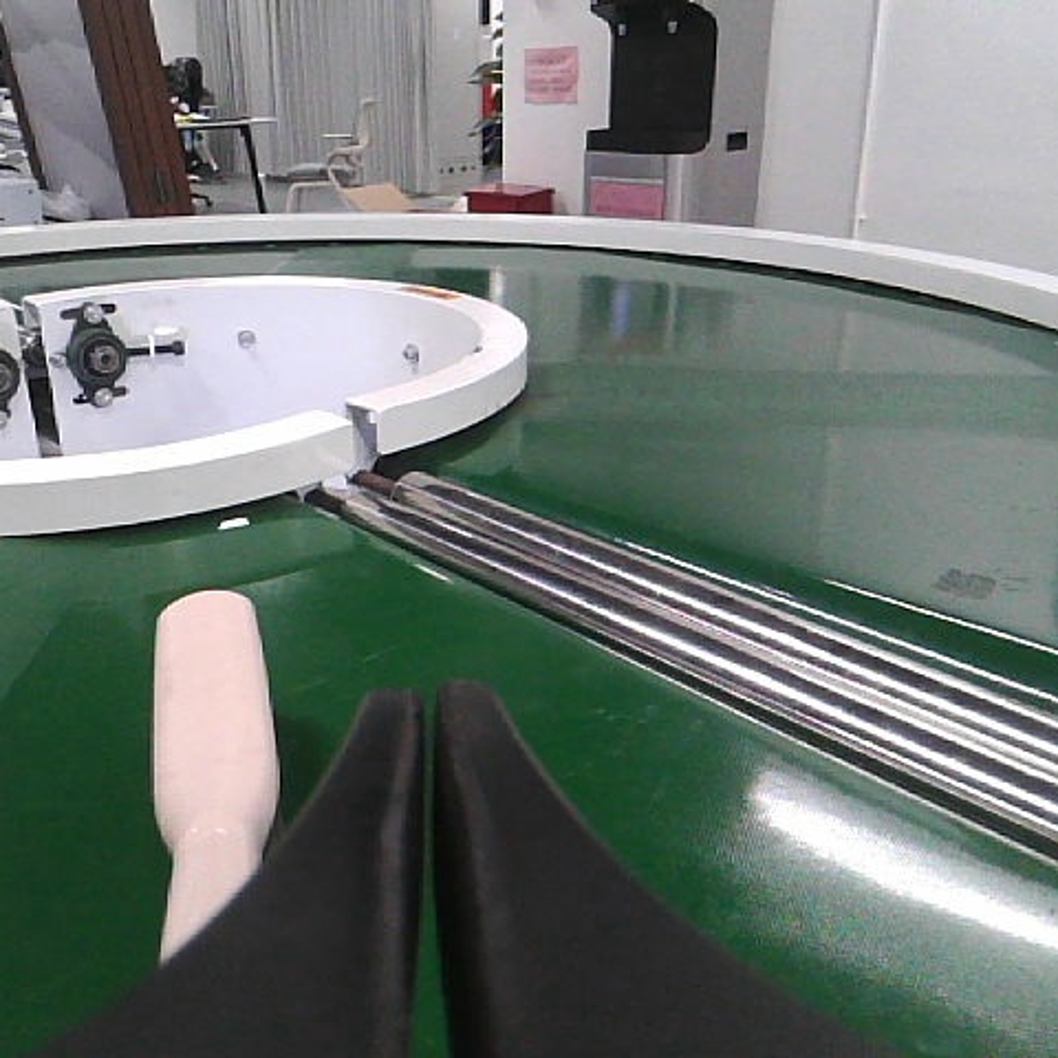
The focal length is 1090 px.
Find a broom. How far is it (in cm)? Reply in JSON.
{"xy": [214, 761], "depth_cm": 32.3}
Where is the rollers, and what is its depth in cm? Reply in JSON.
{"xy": [772, 640], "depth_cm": 49.8}
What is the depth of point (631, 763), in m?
0.41
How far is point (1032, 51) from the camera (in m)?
3.04
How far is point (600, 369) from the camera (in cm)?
95.5
